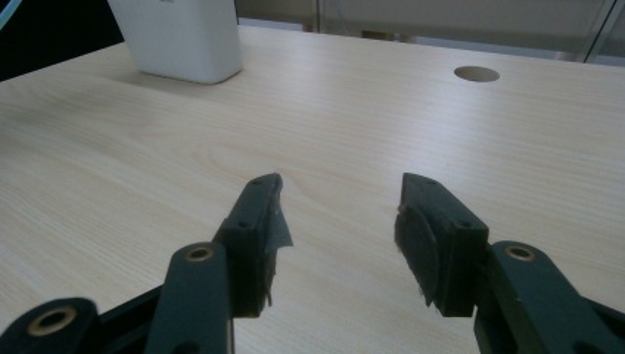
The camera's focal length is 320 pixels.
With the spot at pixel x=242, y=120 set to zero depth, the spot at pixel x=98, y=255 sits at -4.6 inches.
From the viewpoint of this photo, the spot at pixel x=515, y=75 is 13.8 inches away.
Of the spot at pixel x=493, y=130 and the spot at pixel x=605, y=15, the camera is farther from the spot at pixel x=605, y=15.
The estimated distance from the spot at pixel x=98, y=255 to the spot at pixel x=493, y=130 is 12.4 inches.
